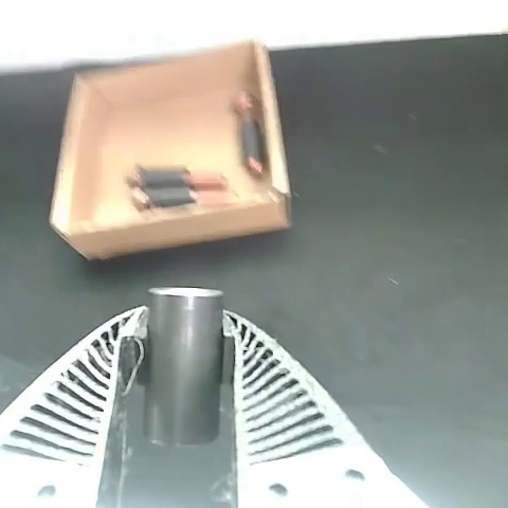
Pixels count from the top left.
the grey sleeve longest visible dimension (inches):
1.5
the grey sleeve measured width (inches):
0.8
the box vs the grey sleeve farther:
box
